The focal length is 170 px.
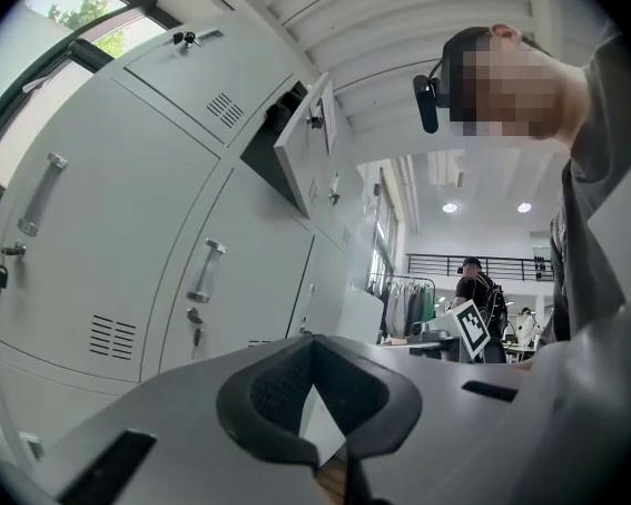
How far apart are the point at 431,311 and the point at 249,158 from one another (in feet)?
7.603

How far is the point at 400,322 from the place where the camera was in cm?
188.0

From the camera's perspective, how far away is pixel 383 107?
1.217 meters

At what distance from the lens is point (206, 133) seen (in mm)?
237

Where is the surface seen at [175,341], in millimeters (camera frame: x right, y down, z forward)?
(-232, 150, 211)

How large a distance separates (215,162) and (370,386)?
0.367 meters

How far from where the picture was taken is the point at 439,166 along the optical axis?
355.9 cm

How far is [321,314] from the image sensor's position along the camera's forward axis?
557 millimetres

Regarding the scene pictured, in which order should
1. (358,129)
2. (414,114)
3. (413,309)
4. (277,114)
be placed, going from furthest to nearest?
(413,309)
(358,129)
(414,114)
(277,114)

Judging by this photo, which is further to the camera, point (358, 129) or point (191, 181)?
point (358, 129)

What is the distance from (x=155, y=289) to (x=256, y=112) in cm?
42.1

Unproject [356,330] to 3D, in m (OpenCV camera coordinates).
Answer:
(0.187, 0.352, 0.712)

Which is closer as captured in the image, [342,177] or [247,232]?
[247,232]

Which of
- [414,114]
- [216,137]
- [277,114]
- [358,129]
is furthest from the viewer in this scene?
[358,129]

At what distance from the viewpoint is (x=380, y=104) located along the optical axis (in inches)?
47.08

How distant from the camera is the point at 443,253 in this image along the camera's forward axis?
518.5cm

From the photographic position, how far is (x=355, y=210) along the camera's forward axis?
775mm

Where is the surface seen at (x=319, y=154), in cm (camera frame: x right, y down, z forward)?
(1.5, -29.5, 46.4)

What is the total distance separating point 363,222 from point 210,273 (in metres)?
0.950

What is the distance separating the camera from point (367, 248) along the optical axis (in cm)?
112.0

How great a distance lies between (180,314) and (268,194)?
30.1 cm

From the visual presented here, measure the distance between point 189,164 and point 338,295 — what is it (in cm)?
62.7
